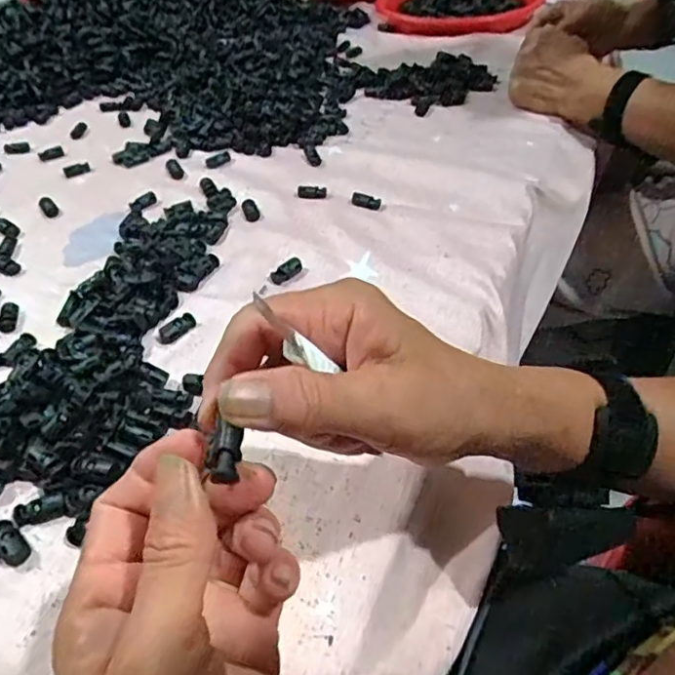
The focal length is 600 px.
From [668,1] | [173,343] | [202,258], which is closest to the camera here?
[173,343]

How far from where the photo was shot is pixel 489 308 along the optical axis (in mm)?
443

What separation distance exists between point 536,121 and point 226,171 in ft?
1.09

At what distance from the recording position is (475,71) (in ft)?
2.33

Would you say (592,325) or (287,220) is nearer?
(287,220)

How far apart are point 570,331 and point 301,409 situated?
565 millimetres

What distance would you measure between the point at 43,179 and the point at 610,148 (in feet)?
1.94

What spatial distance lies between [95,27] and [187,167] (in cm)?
36.7

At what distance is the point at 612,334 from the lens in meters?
0.69

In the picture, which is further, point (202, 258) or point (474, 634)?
point (202, 258)

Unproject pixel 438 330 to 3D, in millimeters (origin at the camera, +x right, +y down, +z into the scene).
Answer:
(72, -5, 434)

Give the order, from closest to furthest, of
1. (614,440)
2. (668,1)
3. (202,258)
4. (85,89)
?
(614,440)
(202,258)
(668,1)
(85,89)

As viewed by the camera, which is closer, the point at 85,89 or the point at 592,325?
the point at 592,325

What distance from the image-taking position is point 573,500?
12.39 inches

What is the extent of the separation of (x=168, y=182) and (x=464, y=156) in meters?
0.30

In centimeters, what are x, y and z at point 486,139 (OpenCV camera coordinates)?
(15.5, -20.6, 62.3)

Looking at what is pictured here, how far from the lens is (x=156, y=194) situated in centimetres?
58.8

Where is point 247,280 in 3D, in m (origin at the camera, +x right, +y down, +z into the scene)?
(-0.072, -0.046, 0.481)

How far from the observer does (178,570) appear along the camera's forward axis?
17.9cm

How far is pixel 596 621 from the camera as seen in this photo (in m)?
0.31

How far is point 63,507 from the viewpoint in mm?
342

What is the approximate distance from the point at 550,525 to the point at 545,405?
0.09 metres

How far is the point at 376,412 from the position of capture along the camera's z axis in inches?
8.47
